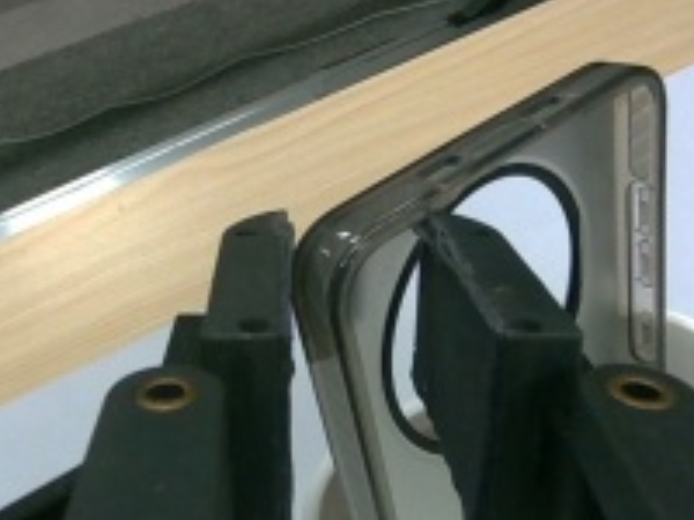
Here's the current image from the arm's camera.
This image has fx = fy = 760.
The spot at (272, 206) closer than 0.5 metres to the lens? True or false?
true
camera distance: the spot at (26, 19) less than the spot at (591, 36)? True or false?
false
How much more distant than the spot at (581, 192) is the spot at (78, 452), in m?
0.126 metres.
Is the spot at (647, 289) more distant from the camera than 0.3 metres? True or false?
false
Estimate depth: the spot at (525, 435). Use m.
0.079 metres, roughly.
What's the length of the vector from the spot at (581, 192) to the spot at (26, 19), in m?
My estimate is 1.673 metres.
